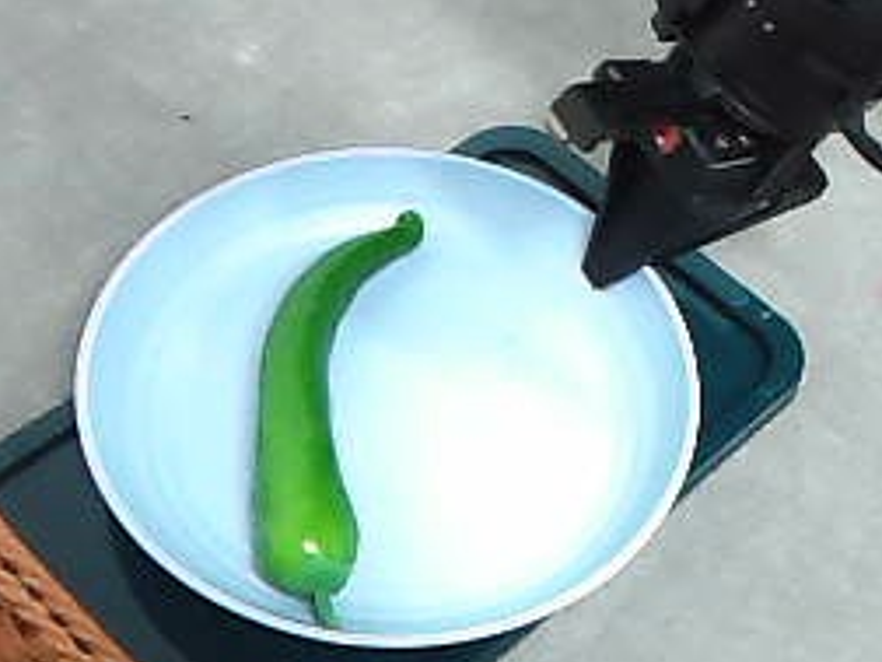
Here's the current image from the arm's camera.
<question>distance from camera to the plate near 519,408? Answer in cm. Round it.</question>
<answer>~55 centimetres</answer>
<question>Would you mind estimating how wide the plate near 519,408 is? Answer in cm. Round it.</question>
<answer>~20 centimetres</answer>
<question>What's the z-distance of the long glossy green pepper near 302,506 from the camera? Answer in cm. Round it.</question>
<answer>~49 centimetres</answer>
